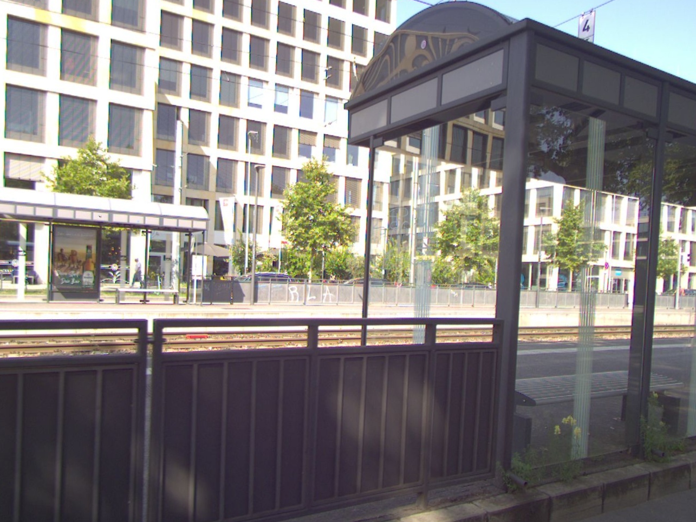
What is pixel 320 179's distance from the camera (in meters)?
33.4

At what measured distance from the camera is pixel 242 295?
18315 millimetres

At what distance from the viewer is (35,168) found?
2440cm

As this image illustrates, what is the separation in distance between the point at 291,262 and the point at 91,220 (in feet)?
81.1

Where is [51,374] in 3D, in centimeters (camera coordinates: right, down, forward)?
(-280, 103, 477)

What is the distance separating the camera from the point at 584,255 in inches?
1788

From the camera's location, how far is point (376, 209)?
57071mm

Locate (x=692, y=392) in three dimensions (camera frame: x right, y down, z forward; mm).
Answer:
(3850, 1426, 6303)

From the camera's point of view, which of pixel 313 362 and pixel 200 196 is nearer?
pixel 313 362

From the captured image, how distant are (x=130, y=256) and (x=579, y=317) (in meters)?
25.8

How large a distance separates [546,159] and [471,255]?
33280 mm

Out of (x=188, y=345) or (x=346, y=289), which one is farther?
(x=346, y=289)

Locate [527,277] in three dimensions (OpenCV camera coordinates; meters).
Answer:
(18.88, 1.76, 58.57)

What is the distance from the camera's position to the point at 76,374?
4.92 metres

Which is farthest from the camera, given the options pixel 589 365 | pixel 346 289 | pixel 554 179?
pixel 346 289

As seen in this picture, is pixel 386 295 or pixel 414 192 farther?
pixel 386 295

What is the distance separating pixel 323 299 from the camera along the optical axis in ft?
65.4

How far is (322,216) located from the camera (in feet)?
101

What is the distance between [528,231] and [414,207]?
189ft

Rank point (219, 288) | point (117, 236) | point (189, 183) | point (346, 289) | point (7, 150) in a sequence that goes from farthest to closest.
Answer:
point (189, 183) > point (7, 150) > point (346, 289) > point (219, 288) > point (117, 236)

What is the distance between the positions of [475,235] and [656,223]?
26.1m

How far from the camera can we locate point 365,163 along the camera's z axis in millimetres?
4306

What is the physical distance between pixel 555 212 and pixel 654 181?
171 feet
